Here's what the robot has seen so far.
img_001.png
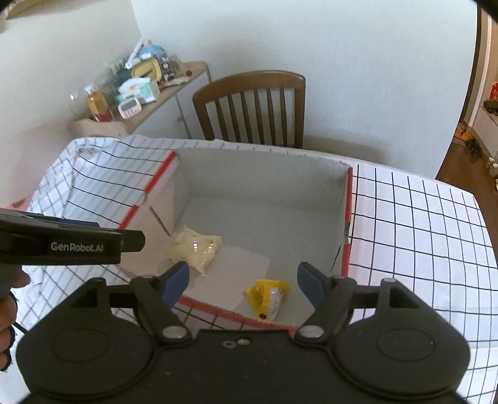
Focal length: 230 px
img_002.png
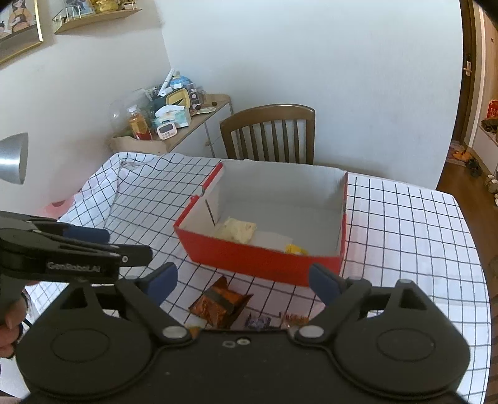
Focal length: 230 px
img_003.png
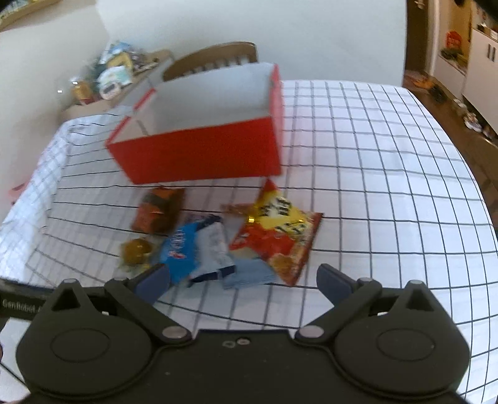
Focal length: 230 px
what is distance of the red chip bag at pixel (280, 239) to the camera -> Close to 9 inches.
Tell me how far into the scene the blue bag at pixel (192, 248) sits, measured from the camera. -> About 10 inches.
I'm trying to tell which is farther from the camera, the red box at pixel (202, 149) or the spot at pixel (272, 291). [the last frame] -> The red box at pixel (202, 149) sits farther back.
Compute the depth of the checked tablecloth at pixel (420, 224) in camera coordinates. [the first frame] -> Its depth is about 13 inches.
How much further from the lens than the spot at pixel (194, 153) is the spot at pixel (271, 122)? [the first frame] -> The spot at pixel (271, 122) is farther by 23 inches.
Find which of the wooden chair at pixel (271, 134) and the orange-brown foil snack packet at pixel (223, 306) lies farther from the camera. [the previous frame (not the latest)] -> I think the wooden chair.
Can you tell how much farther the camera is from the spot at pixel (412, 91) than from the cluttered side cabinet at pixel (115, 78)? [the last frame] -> Just about 38 inches.
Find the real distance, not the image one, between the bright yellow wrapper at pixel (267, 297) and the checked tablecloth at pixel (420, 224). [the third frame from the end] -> About 12 inches, straight-line.
